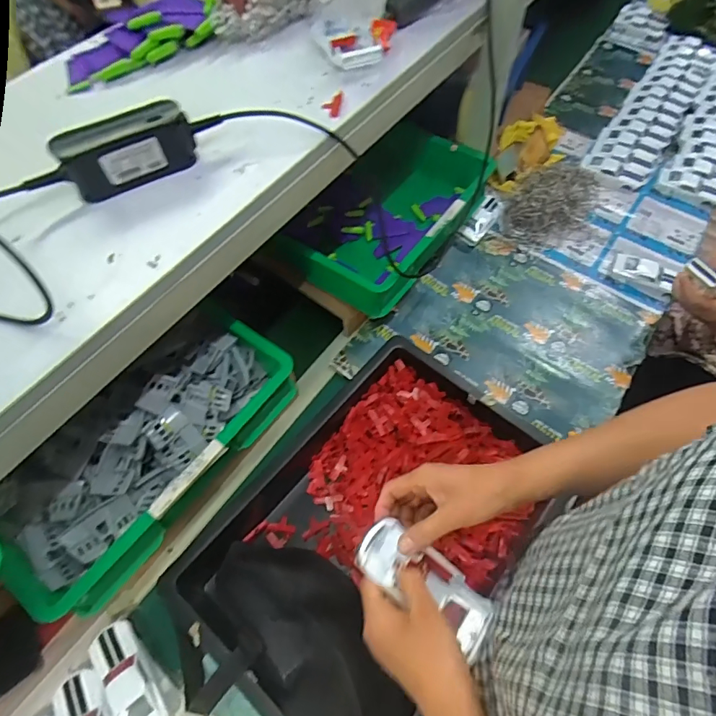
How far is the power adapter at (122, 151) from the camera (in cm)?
42.9
